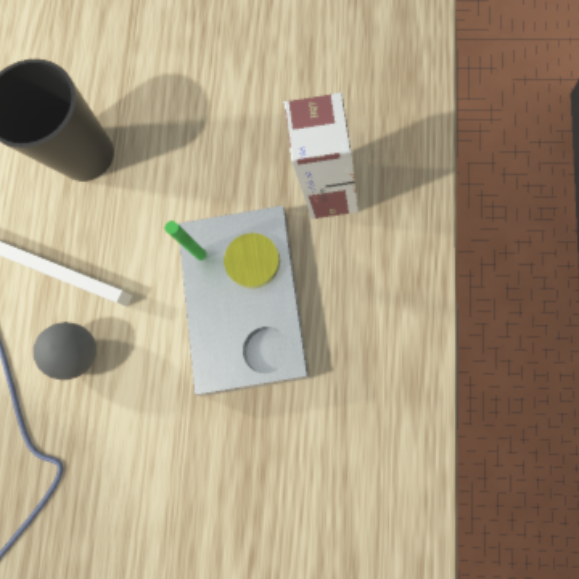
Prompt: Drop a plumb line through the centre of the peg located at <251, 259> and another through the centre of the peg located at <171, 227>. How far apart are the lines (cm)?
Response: 4.1

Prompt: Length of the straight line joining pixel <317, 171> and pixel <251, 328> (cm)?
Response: 12.8

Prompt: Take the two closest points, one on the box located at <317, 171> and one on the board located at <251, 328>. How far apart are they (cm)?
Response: 1.9

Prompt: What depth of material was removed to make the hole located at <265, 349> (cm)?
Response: 1.3

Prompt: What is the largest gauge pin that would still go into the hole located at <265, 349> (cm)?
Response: 3.4

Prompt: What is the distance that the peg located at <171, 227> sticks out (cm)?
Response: 6.6

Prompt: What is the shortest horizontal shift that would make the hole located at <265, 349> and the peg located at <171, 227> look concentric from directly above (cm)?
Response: 8.9

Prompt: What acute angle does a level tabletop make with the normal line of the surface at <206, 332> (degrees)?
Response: 90

